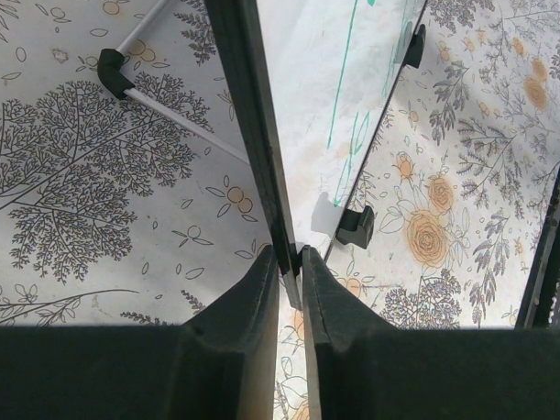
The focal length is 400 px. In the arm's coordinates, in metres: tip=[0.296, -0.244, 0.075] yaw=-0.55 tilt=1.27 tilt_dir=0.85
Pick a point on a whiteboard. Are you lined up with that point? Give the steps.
Whiteboard: at (337, 25)
Going straight down, the gripper lands at: (232, 279)
Error right in the image ~ -0.025 m, ignoring height (the point only appears right of the landing spot because of the viewpoint)
Error up in the image ~ 0.039 m
Image right, in the arm's axes = (cos(yaw), sin(yaw)) = (cos(-0.55), sin(-0.55)) = (0.853, -0.523)
Image up, in the arm's axes = (-sin(yaw), cos(yaw)) = (0.523, 0.853)
Move = error right * image right + error up * image up = -0.025 * (0.853, -0.523) + 0.039 * (0.523, 0.853) = (-0.001, 0.046) m
Target = tip + move = (0.296, -0.244) + (-0.001, 0.046) = (0.295, -0.198) m
Length of the move = sqrt((-0.001)**2 + 0.046**2) = 0.046 m
Lined up (within 0.02 m)? 0.046 >= 0.02, so no
